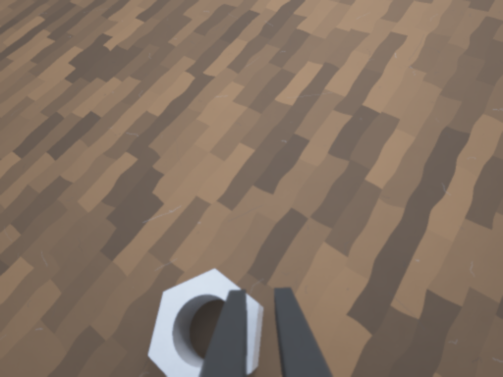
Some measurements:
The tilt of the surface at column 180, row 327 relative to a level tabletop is 90 degrees.
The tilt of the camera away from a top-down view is 28 degrees.
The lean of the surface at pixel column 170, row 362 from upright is 90 degrees.
